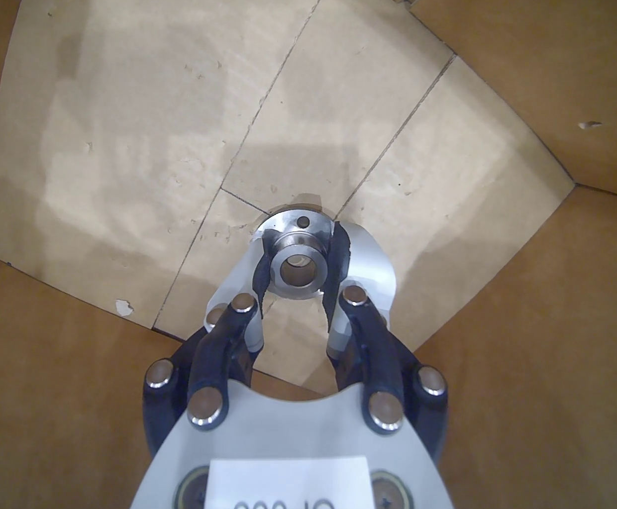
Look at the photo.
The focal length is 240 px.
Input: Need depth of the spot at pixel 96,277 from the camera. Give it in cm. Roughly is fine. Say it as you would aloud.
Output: Thirteen centimetres
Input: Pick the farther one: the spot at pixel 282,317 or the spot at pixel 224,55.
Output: The spot at pixel 282,317
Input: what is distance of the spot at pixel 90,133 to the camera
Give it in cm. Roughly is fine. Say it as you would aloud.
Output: Ten centimetres
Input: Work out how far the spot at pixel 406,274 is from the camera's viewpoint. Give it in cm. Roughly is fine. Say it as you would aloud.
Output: Fifteen centimetres
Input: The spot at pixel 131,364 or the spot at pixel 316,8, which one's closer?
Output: The spot at pixel 316,8
